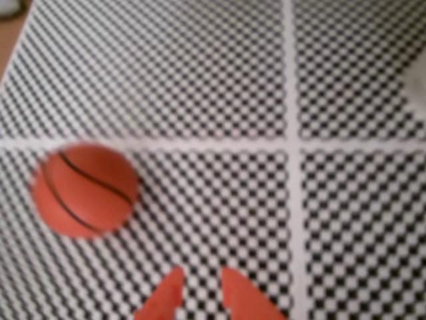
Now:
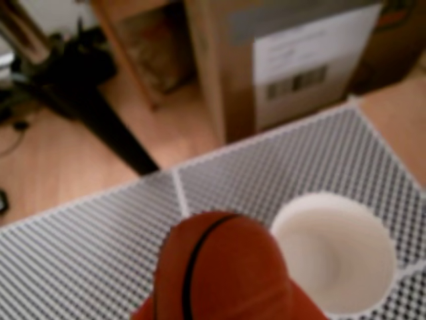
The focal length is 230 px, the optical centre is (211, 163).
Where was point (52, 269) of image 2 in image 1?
[79, 24]
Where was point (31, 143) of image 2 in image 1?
out of view
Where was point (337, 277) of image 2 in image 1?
out of view
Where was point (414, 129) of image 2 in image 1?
out of view
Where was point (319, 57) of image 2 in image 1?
out of view
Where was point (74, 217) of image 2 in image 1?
out of view
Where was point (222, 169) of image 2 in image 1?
out of view
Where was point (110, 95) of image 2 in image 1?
out of view
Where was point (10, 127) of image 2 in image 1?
out of view
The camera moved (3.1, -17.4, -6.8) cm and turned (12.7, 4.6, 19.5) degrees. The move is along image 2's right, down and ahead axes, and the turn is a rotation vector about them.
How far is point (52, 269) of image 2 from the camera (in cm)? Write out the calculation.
Match in image 1: (79, 24)
Lens distortion: small
Corrected for the turn = (79, 24) rotated by (-12.7, -4.6, -19.5) degrees = (35, 131)
Parallax in y = 131 - 269 = -138 px
Pixels from centre = 131 - 163 = -32 px
Depth = (focal length × move down - pixels from centre × move ahead) / parallax = (230 × (-17.4) - (-32) × (-6.8)) / (-138) = (-4002 - 217.6) / (-138) = -4219.6 / (-138) = 30.6 cm
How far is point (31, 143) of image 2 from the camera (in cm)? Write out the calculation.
Match in image 1: out of view, so can't triangulate
Estimated depth ≈ 104.3 cm
